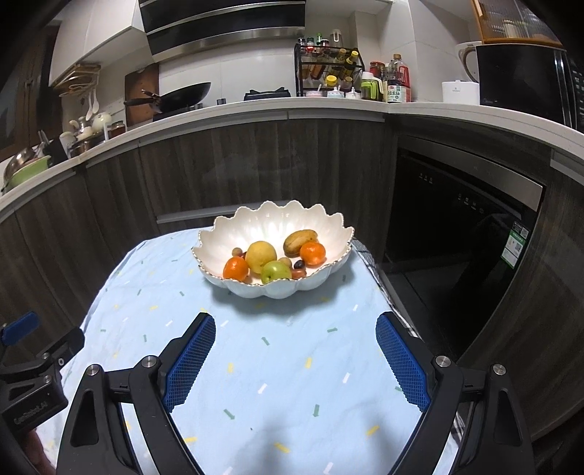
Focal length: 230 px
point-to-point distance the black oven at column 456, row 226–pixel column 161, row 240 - 78 cm
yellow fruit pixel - column 260, row 256
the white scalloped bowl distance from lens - 51 cm
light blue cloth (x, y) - column 256, row 365
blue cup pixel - not visible
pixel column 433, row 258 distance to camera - 61 cm
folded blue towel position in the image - not in this picture
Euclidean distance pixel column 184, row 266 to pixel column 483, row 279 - 68 cm
